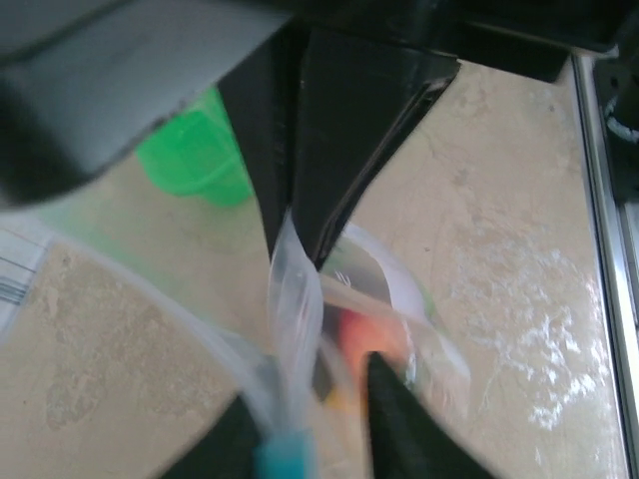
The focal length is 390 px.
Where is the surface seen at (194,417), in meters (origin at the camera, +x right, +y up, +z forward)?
(-0.126, -0.188, 0.402)

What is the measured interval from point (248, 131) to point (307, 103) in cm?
1.8

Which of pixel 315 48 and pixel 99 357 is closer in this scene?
pixel 315 48

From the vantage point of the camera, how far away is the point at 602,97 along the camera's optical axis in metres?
0.438

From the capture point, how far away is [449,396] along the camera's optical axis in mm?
347

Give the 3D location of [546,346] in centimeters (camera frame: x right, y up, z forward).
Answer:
(20.6, -9.8, 34.4)

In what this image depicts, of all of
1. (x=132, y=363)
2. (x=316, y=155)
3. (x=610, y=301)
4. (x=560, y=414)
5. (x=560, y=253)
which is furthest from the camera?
(x=132, y=363)

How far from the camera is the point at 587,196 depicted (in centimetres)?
39.6

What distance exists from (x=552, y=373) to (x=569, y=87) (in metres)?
0.340

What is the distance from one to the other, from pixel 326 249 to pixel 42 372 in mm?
532

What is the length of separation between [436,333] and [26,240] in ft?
1.957

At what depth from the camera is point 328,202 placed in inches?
3.67

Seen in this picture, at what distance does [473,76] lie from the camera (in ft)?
1.673

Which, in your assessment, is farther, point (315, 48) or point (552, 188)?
point (552, 188)

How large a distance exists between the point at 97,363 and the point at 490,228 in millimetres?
480

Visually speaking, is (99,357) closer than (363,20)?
No

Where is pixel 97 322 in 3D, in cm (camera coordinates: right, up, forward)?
(-27.9, -11.0, 49.4)

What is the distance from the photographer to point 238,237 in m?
0.495

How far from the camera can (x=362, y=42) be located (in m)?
0.065

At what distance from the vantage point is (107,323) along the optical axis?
1.604ft

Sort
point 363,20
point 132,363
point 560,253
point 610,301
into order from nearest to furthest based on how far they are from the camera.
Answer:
point 363,20 → point 610,301 → point 560,253 → point 132,363

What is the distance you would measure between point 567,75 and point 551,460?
42.8cm

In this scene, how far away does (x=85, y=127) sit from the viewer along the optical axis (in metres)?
0.042
